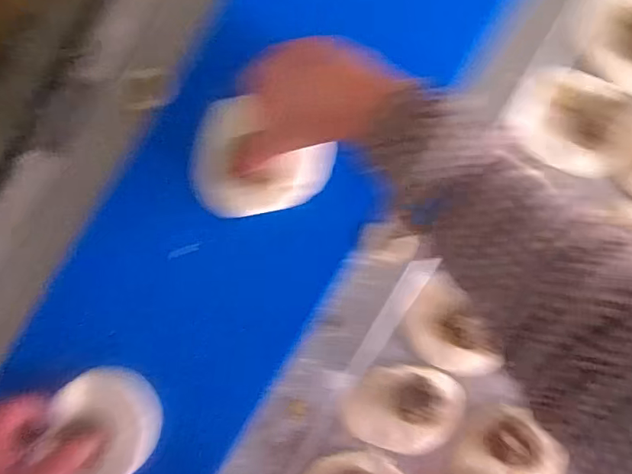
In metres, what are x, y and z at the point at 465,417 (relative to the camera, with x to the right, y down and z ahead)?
(0.132, 0.161, 0.431)

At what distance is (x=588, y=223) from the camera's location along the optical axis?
0.236m

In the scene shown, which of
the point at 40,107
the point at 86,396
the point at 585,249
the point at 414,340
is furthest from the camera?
the point at 40,107

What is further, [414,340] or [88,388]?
[414,340]

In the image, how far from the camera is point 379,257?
1.347ft

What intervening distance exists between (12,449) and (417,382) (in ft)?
1.025

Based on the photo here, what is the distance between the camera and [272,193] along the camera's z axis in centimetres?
39.2

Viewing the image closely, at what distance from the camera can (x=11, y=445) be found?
1.152 feet

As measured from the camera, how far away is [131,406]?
15.57 inches

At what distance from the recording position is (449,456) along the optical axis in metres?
0.434

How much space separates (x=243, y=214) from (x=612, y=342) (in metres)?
0.269

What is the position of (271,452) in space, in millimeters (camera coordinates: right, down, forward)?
(-37, 179, 404)

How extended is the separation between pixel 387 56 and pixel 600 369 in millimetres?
363

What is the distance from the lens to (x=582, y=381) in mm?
219

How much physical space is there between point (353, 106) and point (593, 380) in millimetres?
211

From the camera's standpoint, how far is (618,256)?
0.221m

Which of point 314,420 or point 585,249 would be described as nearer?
point 585,249

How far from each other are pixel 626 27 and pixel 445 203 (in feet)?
1.023

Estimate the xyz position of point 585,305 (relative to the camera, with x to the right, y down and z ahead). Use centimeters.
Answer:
(11.7, 3.1, 21.7)

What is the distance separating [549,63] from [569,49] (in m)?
0.023

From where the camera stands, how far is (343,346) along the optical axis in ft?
1.344

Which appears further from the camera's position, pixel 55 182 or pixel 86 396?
pixel 55 182

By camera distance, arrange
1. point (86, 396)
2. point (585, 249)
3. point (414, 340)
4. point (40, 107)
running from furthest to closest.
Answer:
point (40, 107) → point (414, 340) → point (86, 396) → point (585, 249)
